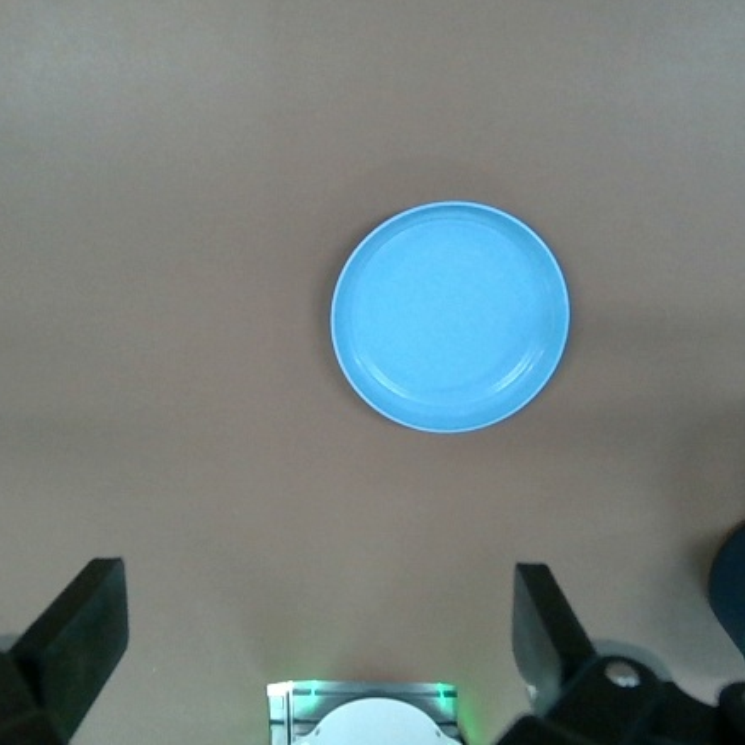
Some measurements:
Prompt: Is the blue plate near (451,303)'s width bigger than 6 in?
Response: Yes

